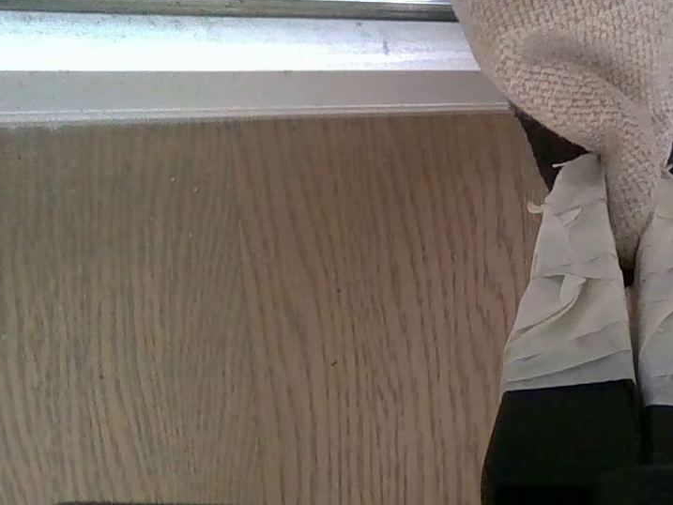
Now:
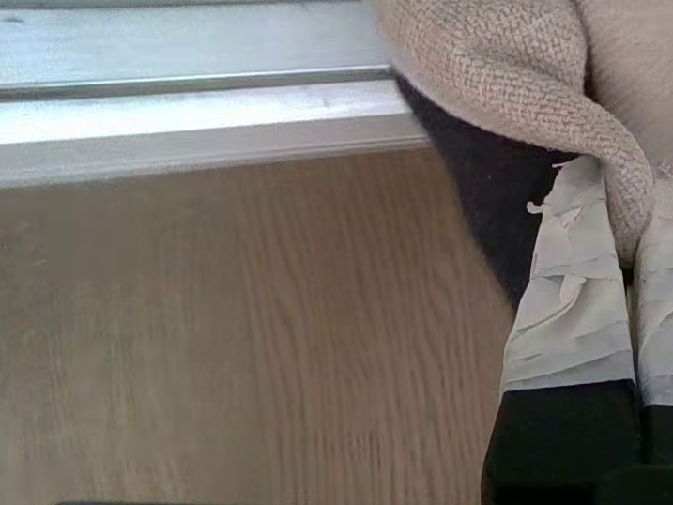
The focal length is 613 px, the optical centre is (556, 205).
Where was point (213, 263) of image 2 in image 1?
[203, 249]
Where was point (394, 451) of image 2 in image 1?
[424, 492]
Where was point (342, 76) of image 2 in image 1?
[409, 11]
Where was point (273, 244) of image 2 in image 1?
[285, 228]
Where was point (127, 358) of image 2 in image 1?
[80, 371]
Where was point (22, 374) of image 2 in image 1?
out of view
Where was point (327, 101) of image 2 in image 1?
[386, 46]
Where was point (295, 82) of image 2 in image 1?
[344, 13]
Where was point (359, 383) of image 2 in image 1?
[386, 408]
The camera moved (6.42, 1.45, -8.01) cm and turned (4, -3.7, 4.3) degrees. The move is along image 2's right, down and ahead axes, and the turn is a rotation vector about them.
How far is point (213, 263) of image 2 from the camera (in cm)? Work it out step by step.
Same point in image 1: (203, 249)
Lens distortion: small
With the camera's turn undone = (203, 249) rotated by (-4, 3.7, -4.3) degrees = (257, 314)
Parallax in y = 314 − 263 = 51 px
Pixels from centre = 314 − 205 = 109 px
Depth = (focal length × move down − pixels from centre × move ahead) / parallax = (613 × 1.45 − 109 × (-8.01)) / 51 = (888.85 − (-873.09)) / 51 = 1761.94 / 51 = 34.5 cm
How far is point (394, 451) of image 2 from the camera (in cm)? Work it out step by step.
Same point in image 1: (424, 492)
Lens distortion: small
With the camera's turn undone = (424, 492) rotated by (-4, 3.7, -4.3) degrees = (485, 551)
Parallax in y = 551 − 451 = 100 px
Pixels from centre = 551 − 205 = 346 px
Depth = (focal length × move down − pixels from centre × move ahead) / parallax = (613 × 1.45 − 346 × (-8.01)) / 100 = (888.85 − (-2771.46)) / 100 = 3660.31 / 100 = 36.6 cm
